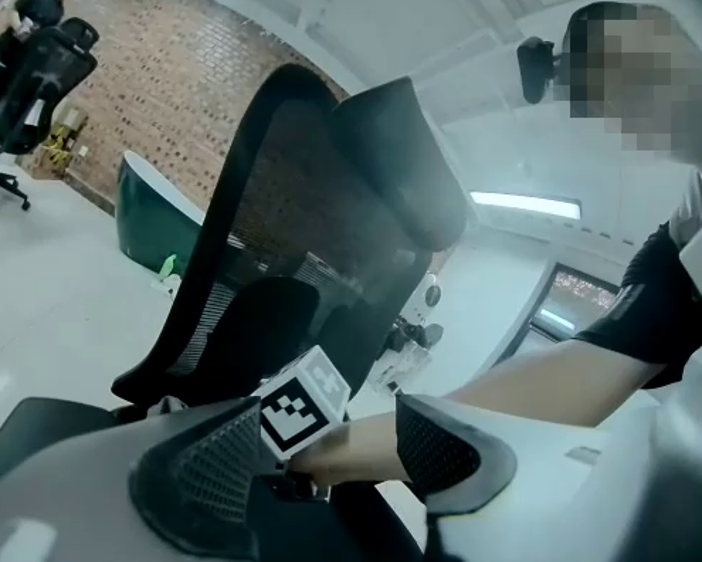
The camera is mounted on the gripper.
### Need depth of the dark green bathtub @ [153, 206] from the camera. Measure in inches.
Approx. 42.9 inches.

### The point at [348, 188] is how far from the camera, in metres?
Approx. 0.326 metres.

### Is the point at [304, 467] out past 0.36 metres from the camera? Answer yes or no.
No.

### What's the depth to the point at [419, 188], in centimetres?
Approx. 38.5 centimetres.

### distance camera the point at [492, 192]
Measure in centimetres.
Approx. 199.6 centimetres.

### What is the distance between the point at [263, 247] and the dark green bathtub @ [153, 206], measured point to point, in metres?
Approx. 1.549 metres.

